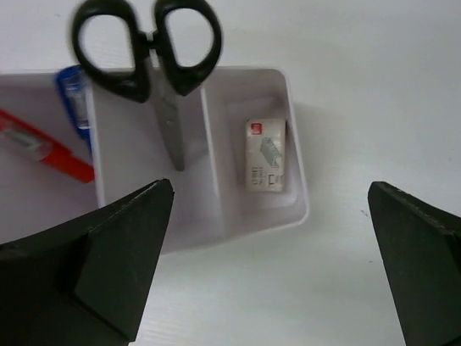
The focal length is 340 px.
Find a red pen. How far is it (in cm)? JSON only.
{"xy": [21, 137], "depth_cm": 15.7}
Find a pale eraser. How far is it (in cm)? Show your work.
Location: (264, 176)
Endpoints: (265, 119), (265, 191)
Span in the image = 191 - 119 = 72 px
Physical span ≈ 5.2 cm
Distance = focal length · physical span / span in the image = 340 · 5.2 / 72 = 24.6 cm
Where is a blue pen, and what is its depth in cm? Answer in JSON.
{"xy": [70, 82], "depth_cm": 15.2}
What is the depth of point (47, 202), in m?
0.175
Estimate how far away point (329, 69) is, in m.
0.271
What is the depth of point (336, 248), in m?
0.260
